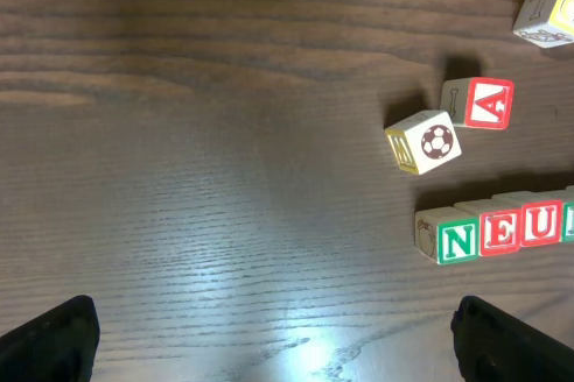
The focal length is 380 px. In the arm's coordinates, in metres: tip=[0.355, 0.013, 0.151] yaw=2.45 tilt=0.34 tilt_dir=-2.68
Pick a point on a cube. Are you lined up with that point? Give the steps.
Cube: at (561, 8)
Where the gripper would land: (236, 200)
Gap right in the picture ~ 0.195 m
Gap up in the picture ~ 0.122 m
Picture right, in the arm's axes = (cos(yaw), sin(yaw)) = (cos(2.45), sin(2.45)) = (-0.770, 0.638)
Picture up, in the arm's axes = (-sin(yaw), cos(yaw)) = (-0.638, -0.770)
Move = gap right * picture right + gap up * picture up = 0.195 * (-0.770, 0.638) + 0.122 * (-0.638, -0.770) = (-0.228, 0.030) m
Target = tip + move = (0.355, 0.013) + (-0.228, 0.030) = (0.127, 0.043) m
Length of the move = sqrt((-0.228)**2 + 0.030**2) = 0.230 m
Lined up (within 0.02 m)? 0.230 >= 0.02, so no
